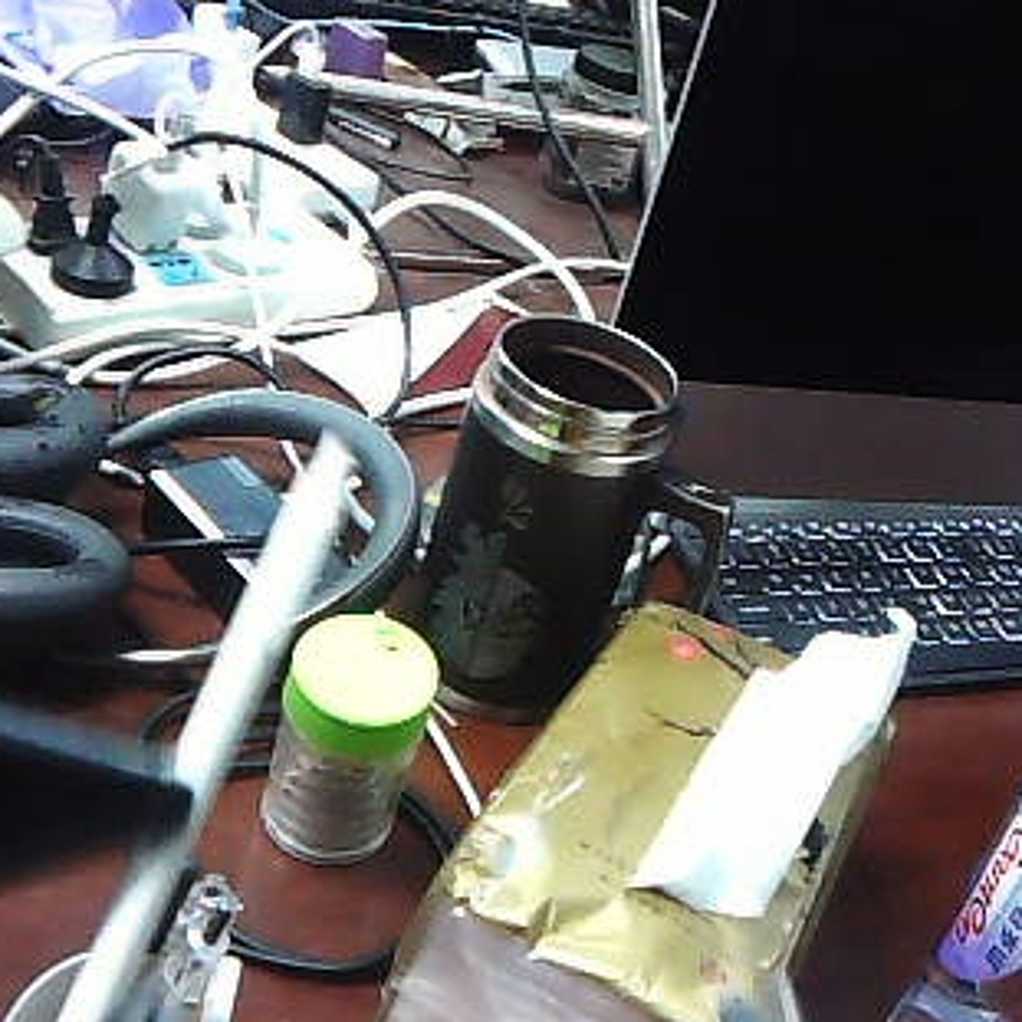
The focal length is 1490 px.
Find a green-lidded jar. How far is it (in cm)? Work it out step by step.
Pixel: (356, 695)
Edges: (302, 859), (384, 615)
Size in the image = √((384 - 302)² + (859 - 615)²) = 257 px
Actual size ≈ 9.3 cm
Distance from the camera = focal length × actual size / size in the image = 1490 × 9.3 / 257 = 53.9 cm
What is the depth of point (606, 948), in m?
0.426
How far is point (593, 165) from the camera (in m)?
1.120
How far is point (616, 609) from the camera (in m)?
0.635
